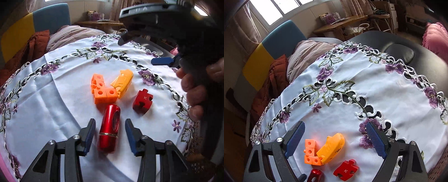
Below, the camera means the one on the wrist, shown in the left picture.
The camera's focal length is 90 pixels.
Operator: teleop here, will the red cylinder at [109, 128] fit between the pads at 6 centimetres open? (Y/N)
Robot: Y
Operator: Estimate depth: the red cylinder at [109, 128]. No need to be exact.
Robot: 11 centimetres
